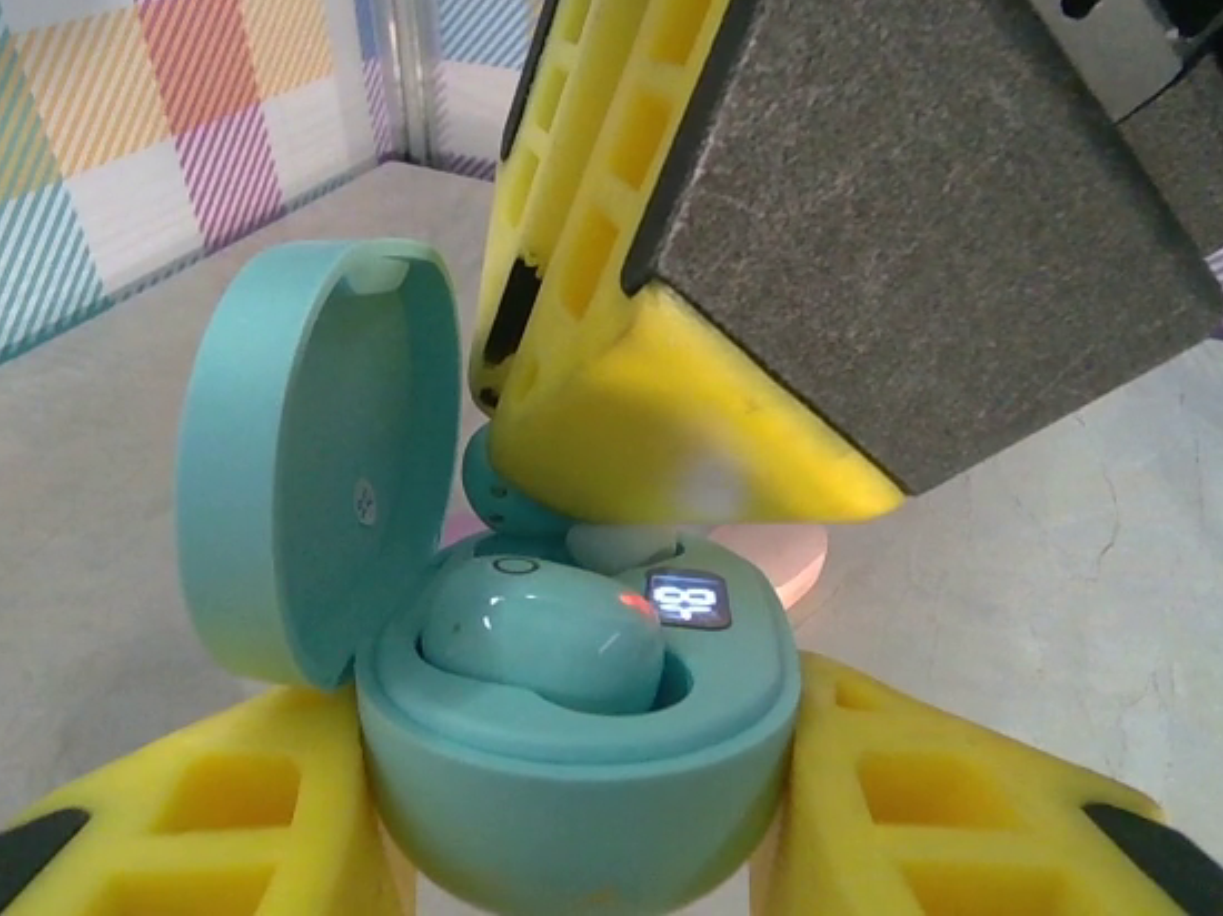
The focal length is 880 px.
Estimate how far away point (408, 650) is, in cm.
7.3
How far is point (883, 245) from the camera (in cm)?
6.7
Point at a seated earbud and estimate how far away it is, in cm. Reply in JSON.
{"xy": [559, 632], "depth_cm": 6.9}
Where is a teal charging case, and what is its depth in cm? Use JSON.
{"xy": [534, 805], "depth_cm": 6.0}
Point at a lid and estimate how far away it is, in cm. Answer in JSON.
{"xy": [316, 447], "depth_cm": 7.9}
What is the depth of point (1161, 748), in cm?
31.3
